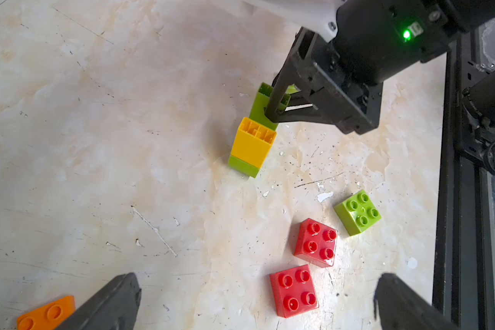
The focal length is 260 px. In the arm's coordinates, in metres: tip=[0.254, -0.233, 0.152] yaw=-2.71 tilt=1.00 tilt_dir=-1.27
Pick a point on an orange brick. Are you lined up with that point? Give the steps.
Orange brick: at (40, 317)
Going straight down, the gripper lands at: (219, 295)
Offset right in the image ≈ -0.124 m
Offset up in the image ≈ -0.013 m
Image right, in the arm's axes = (cos(yaw), sin(yaw)) = (cos(-2.71), sin(-2.71)) = (-0.908, -0.418)
Image up, in the arm's axes = (-sin(yaw), cos(yaw)) = (0.418, -0.908)
Move = offset right × image right + offset up × image up = -0.124 × (-0.908, -0.418) + (-0.013) × (0.418, -0.908) = (0.107, 0.064) m
New position = tip + move = (0.254, -0.233) + (0.107, 0.064) = (0.361, -0.169) m
Length of the move = √(0.107² + 0.064²) = 0.125 m
Lined up (within 0.02 m)? 0.125 ≥ 0.02, so no
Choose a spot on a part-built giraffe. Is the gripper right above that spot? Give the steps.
Part-built giraffe: at (254, 146)
Going straight down, the gripper lands at: (219, 295)
Offset right in the image ≈ 0.019 m
Offset up in the image ≈ 0.107 m
Image right, in the arm's axes = (cos(yaw), sin(yaw)) = (cos(-2.71), sin(-2.71)) = (-0.908, -0.418)
Image up, in the arm's axes = (-sin(yaw), cos(yaw)) = (0.418, -0.908)
Move = offset right × image right + offset up × image up = 0.019 × (-0.908, -0.418) + 0.107 × (0.418, -0.908) = (0.027, -0.105) m
New position = tip + move = (0.254, -0.233) + (0.027, -0.105) = (0.281, -0.338) m
Length of the move = √(0.027² + (-0.105)²) = 0.108 m
Lined up (within 0.02 m)? 0.108 ≥ 0.02, so no
